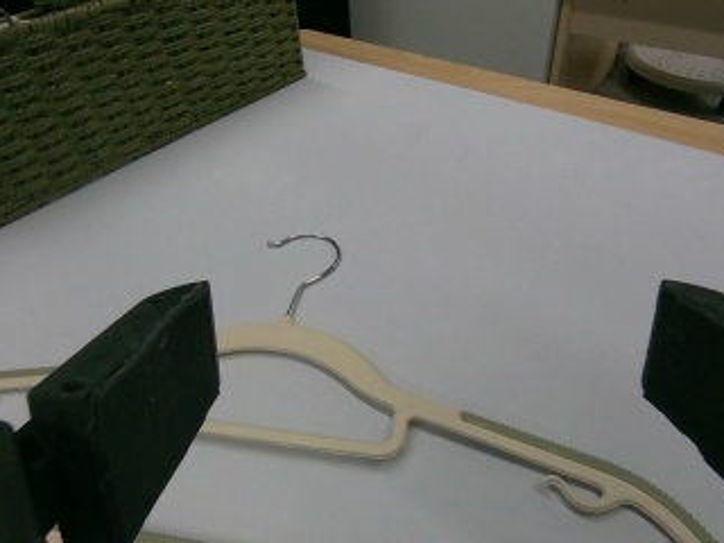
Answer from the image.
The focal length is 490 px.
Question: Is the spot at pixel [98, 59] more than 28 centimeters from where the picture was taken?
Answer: yes

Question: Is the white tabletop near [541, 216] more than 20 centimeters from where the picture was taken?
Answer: yes

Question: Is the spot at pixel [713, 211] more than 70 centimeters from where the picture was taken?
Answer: no

